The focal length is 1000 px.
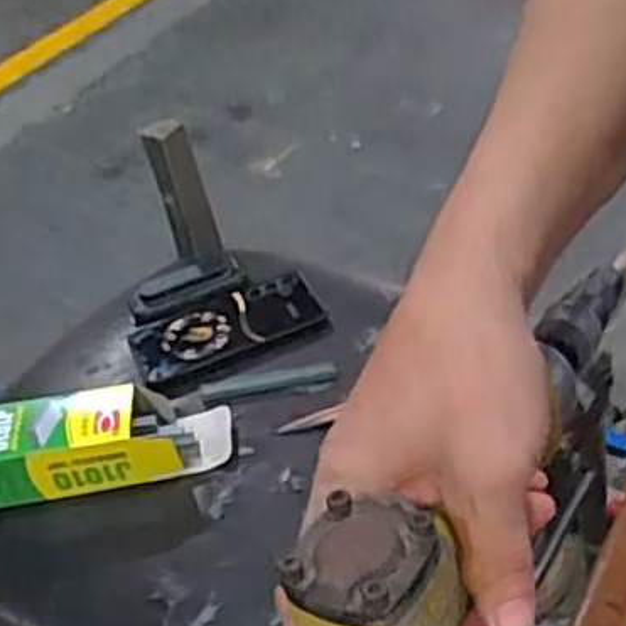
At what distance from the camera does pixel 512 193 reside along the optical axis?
366mm

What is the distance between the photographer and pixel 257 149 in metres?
2.13

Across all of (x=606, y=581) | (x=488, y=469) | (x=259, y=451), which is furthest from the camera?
(x=259, y=451)

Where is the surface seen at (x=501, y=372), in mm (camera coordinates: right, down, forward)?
(65, 21, 339)

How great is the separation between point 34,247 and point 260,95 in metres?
0.66

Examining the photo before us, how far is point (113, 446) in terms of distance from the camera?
74.5 centimetres

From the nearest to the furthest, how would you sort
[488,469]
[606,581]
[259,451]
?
[488,469] < [606,581] < [259,451]

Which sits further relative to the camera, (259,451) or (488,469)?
(259,451)

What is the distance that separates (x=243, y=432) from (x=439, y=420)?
464 millimetres

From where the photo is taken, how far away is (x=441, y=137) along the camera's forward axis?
6.901ft

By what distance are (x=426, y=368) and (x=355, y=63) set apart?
2.17 m

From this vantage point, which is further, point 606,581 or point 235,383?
point 235,383

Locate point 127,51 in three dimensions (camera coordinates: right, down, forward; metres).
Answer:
(-0.456, -0.644, 2.640)

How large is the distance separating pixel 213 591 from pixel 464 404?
1.271ft

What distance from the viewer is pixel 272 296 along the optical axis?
899 mm

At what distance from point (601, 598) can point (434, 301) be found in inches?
10.81

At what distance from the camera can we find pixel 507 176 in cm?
37.0

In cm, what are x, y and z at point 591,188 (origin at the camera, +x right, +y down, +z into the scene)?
(10.8, -4.8, 38.7)

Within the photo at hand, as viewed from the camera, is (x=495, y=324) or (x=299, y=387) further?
(x=299, y=387)

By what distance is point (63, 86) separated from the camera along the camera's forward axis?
8.333 ft

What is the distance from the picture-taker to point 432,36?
251.8cm

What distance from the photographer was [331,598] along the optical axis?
0.979ft

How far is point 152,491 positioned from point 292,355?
6.78 inches
